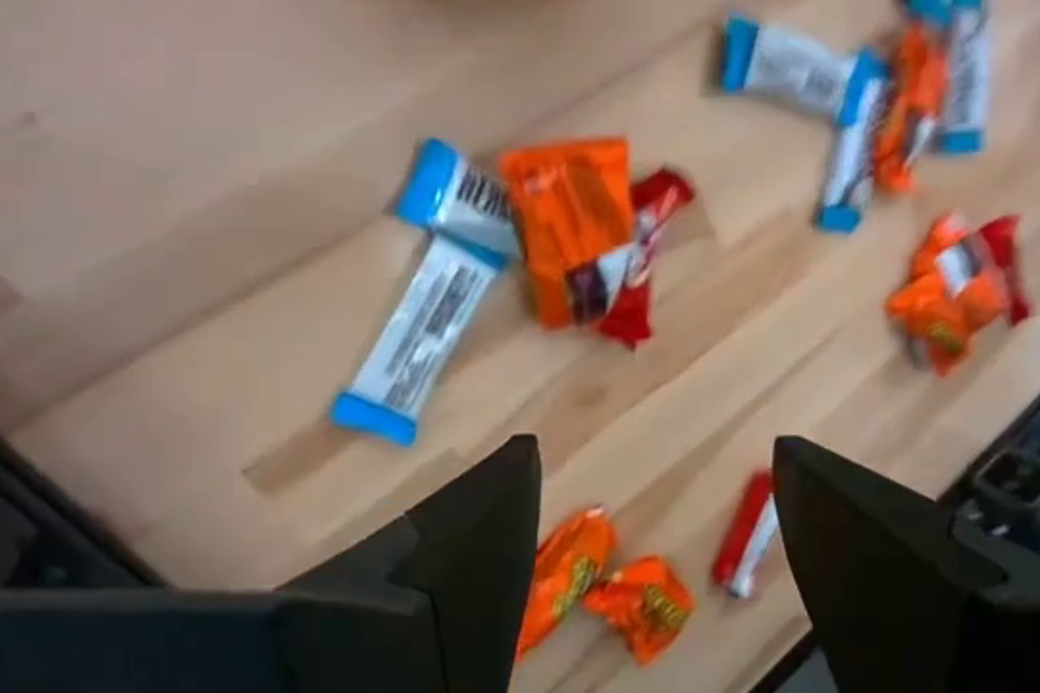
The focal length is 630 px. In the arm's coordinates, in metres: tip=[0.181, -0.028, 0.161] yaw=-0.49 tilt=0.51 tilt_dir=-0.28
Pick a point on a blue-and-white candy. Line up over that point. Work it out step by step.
Blue-and-white candy: pixel (422, 332)
Where the gripper would land: (429, 312)
Gap right in the image ≈ -0.003 m
Gap up in the image ≈ -0.009 m
Image right, in the arm's axes = (cos(yaw), sin(yaw)) = (cos(-0.49), sin(-0.49)) = (0.882, -0.471)
Image up, in the arm's axes = (-sin(yaw), cos(yaw)) = (0.471, 0.882)
Move = gap right * image right + gap up * image up = -0.003 * (0.882, -0.471) + (-0.009) * (0.471, 0.882) = (-0.007, -0.007) m
Goal = tip + move = (0.181, -0.028) + (-0.007, -0.007) = (0.174, -0.035) m
Distance to move = sqrt((-0.007)^2 + (-0.007)^2) = 0.010 m
Lined up to begin with (within 0.02 m)? 0.010 < 0.02, so yes
